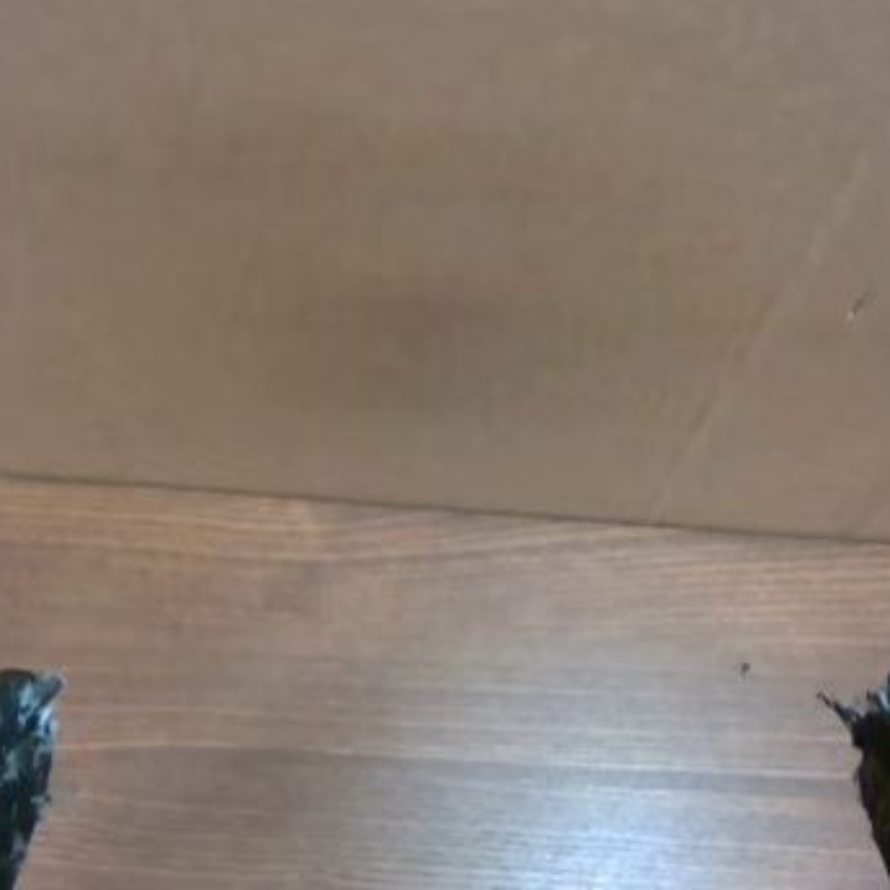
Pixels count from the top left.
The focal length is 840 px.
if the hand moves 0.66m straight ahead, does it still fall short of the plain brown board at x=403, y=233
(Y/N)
N.
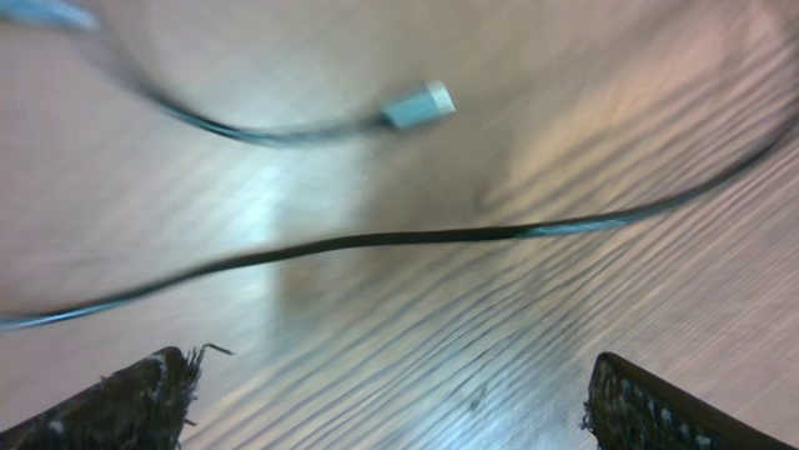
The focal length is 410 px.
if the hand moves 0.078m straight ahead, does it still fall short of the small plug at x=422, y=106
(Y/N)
Y.
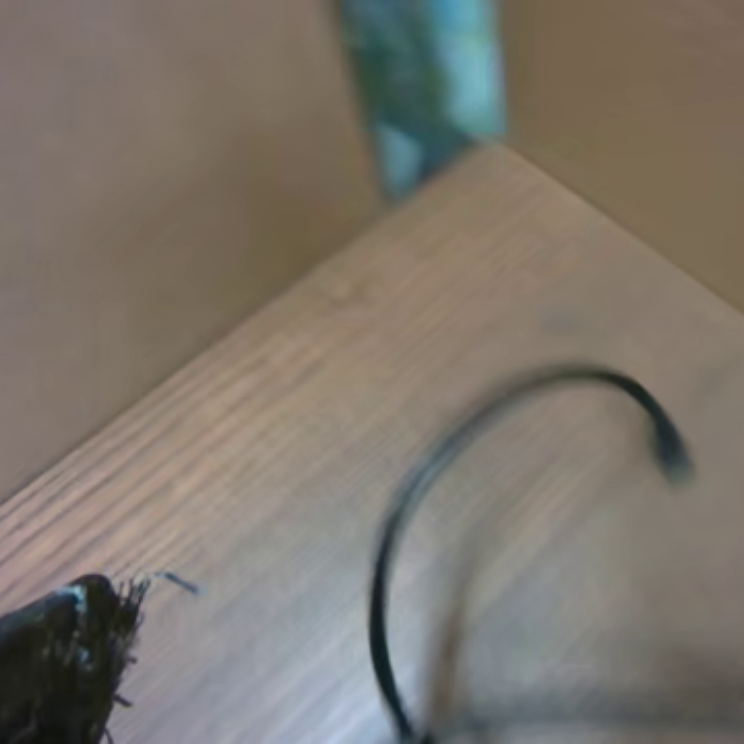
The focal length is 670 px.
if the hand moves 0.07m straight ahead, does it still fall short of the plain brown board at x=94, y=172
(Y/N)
Y.
